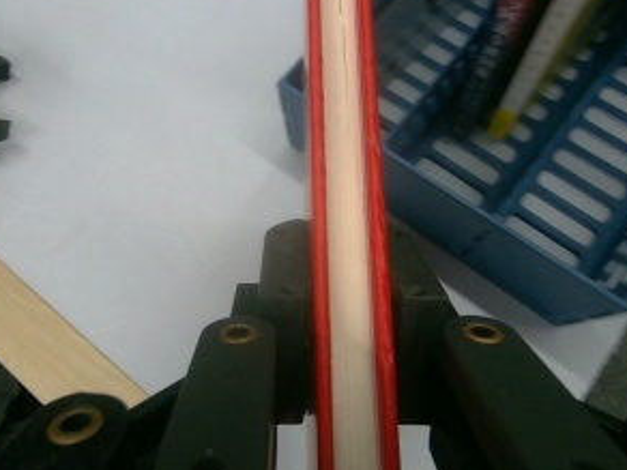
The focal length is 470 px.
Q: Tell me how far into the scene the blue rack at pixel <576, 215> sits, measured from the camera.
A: Roughly 364 mm.
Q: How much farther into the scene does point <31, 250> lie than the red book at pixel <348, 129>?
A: Roughly 298 mm.
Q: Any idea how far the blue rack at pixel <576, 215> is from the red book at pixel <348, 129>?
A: Roughly 340 mm.
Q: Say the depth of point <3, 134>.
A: Roughly 389 mm.
